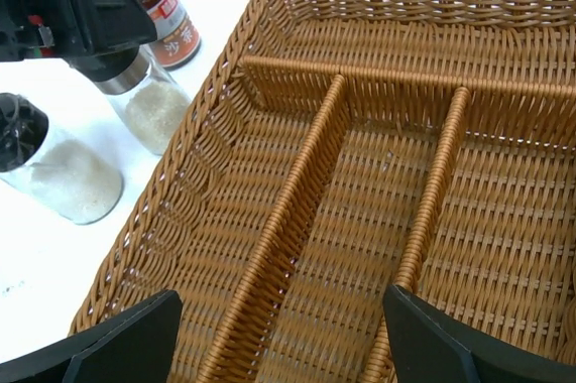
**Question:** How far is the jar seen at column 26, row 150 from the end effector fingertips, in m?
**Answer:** Estimated at 0.253 m.

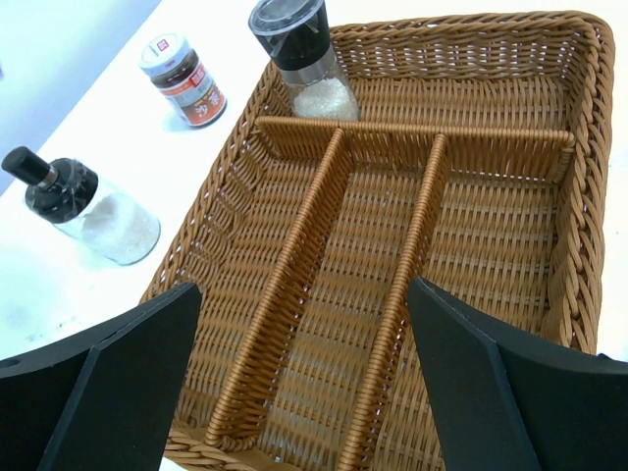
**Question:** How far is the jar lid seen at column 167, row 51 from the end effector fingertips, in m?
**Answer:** Estimated at 0.372 m.

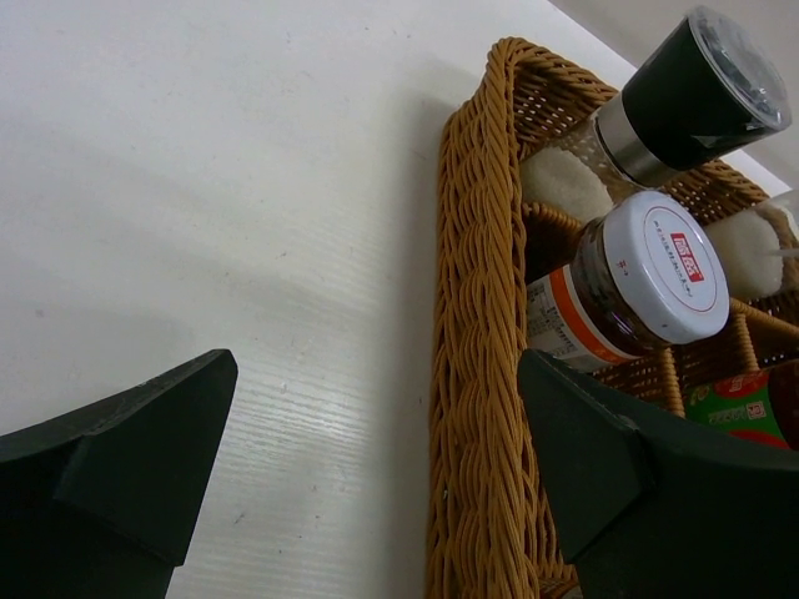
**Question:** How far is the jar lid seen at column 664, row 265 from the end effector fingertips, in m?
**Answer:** Estimated at 0.114 m.

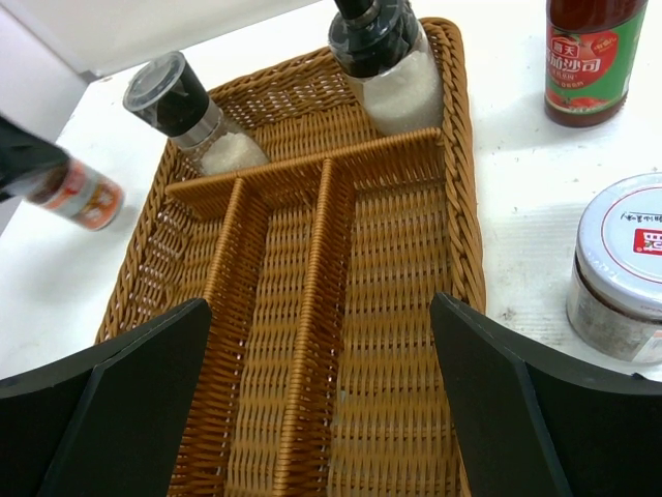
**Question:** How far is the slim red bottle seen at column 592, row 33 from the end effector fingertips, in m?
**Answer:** Estimated at 0.232 m.

